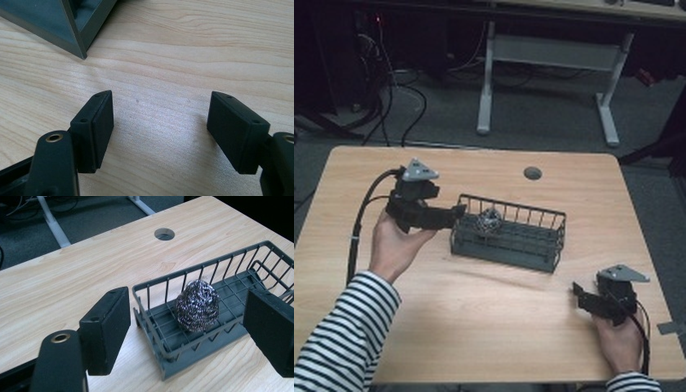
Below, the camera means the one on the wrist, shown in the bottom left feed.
[INFO] camera proximity the basket at (227, 256) vs the ball at (197, 305): The ball
[INFO] distance from the ball at (197, 305) to the basket at (227, 256): 4 in
